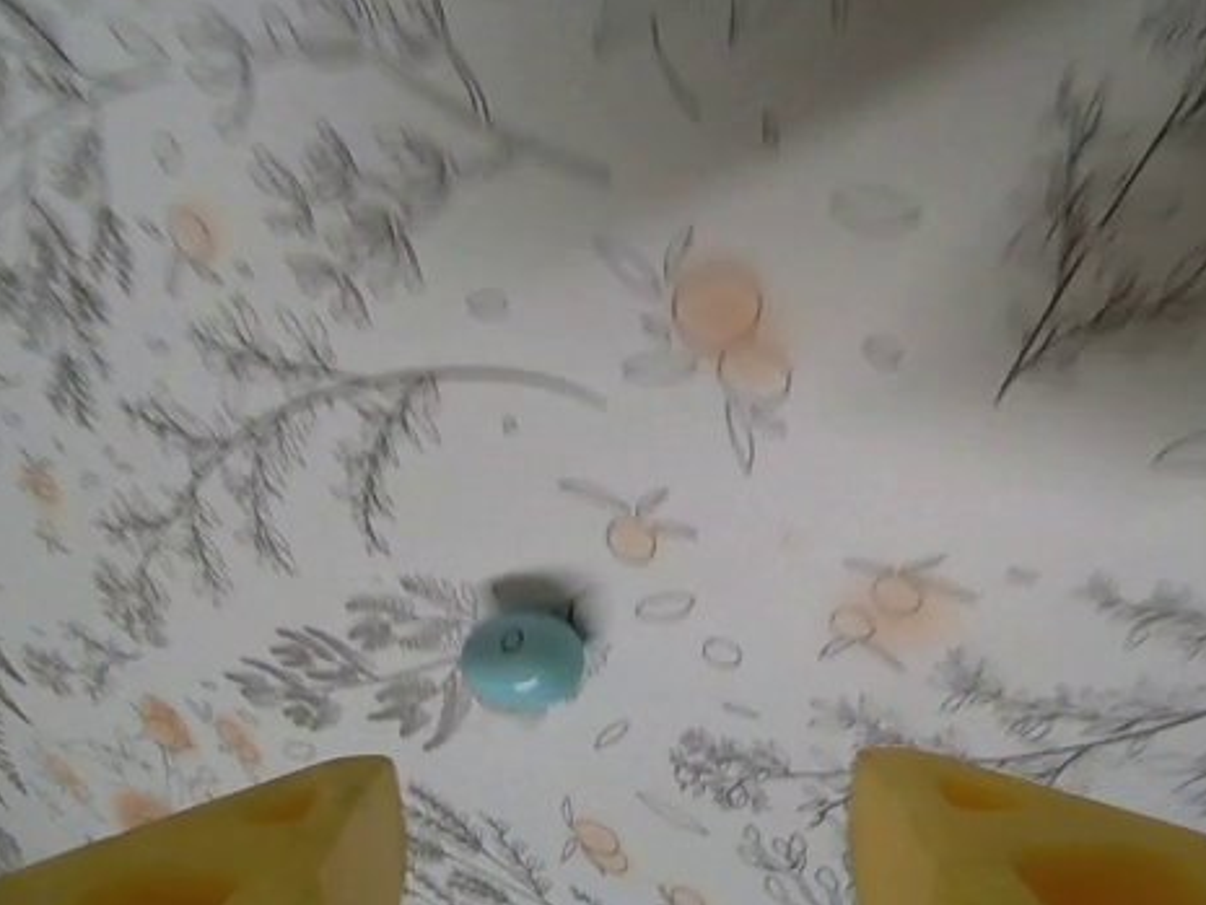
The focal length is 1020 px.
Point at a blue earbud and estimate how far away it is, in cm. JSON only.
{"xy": [522, 659], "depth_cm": 16.1}
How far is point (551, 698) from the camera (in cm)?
16.3
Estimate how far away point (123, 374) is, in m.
0.196
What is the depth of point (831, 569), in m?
0.141
